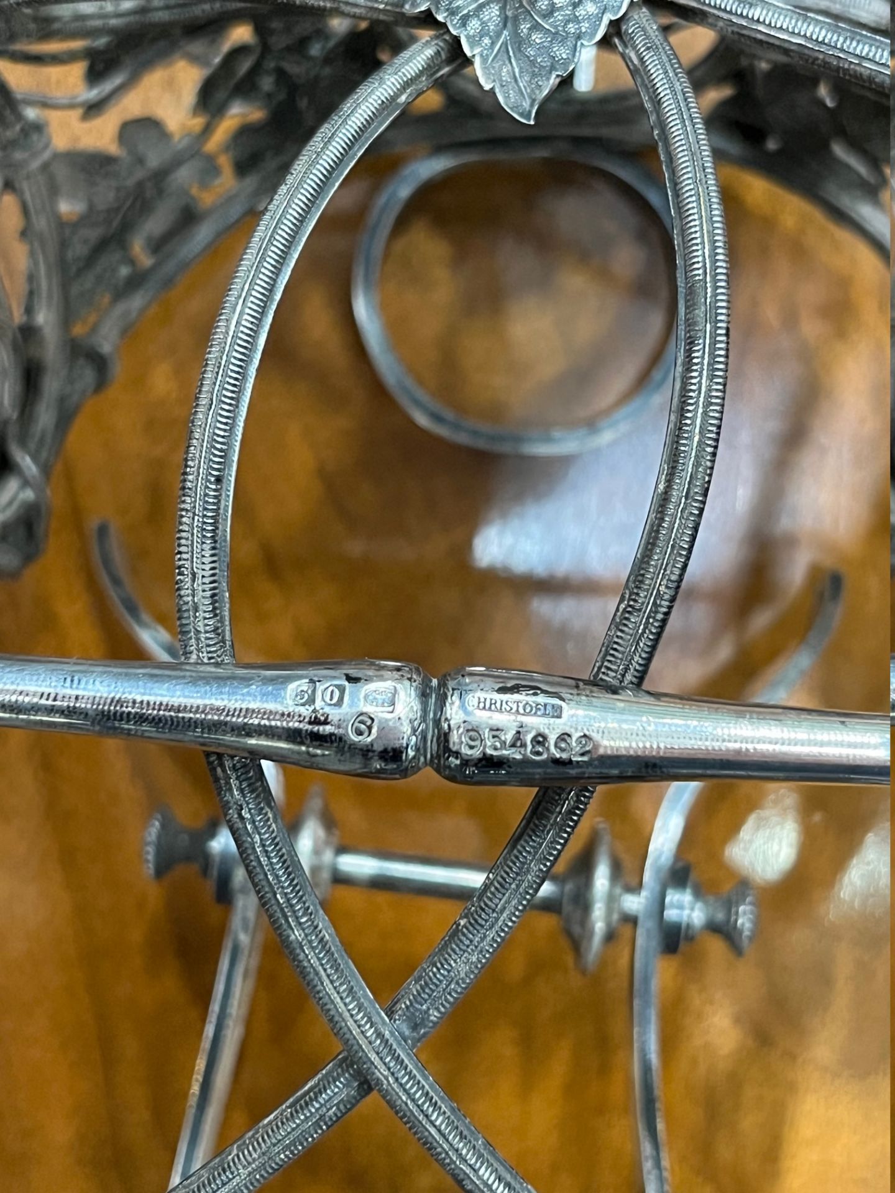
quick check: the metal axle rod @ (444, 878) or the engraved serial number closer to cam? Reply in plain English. The nearer to the camera, of the metal axle rod @ (444, 878) and the engraved serial number, is the engraved serial number.
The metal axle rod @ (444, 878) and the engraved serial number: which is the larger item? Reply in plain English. Comparing the real dimensions of the metal axle rod @ (444, 878) and the engraved serial number, the bigger is the metal axle rod.
